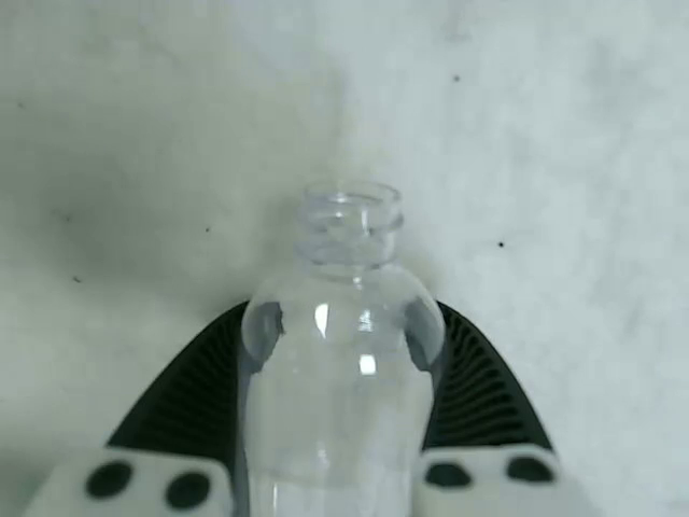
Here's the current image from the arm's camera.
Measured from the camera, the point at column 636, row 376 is 13.3 cm away.
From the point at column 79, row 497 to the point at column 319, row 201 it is 7.2 cm.
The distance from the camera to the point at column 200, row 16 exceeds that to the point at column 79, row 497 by 3.0 cm.
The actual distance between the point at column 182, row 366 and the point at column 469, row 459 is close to 5.9 cm.
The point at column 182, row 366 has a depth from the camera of 10.0 cm.
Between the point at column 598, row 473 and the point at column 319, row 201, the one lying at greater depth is the point at column 598, row 473.
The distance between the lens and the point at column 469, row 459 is 7.8 cm.
